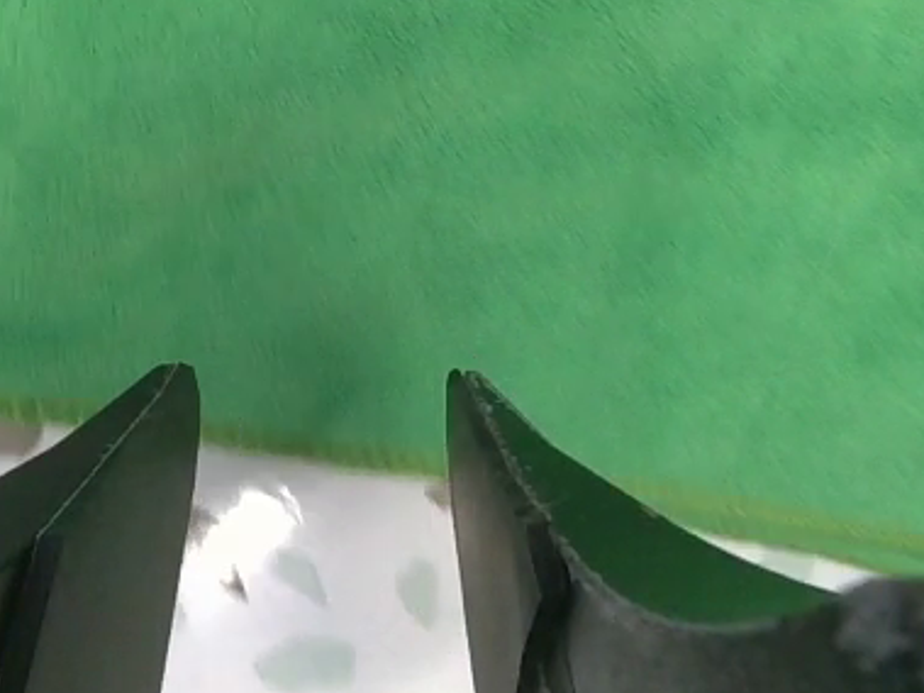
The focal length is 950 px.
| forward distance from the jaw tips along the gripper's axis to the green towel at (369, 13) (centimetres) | 6.4 |
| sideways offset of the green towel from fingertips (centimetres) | right by 0.8 |
